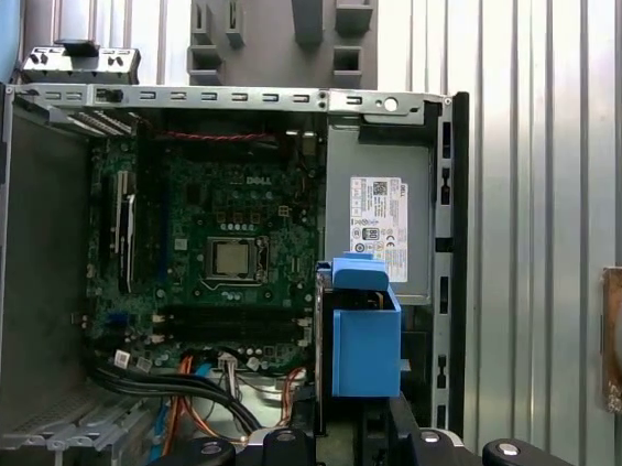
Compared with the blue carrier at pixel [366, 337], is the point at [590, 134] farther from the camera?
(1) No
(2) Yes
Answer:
(2)
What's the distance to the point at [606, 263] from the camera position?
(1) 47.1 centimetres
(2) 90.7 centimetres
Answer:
(1)
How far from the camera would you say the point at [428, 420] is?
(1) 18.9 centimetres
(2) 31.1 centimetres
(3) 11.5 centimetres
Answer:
(2)
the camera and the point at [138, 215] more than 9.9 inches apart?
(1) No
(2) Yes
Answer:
(2)
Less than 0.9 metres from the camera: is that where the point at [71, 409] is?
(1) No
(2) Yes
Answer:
(2)
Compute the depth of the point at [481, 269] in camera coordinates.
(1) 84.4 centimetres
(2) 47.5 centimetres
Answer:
(2)
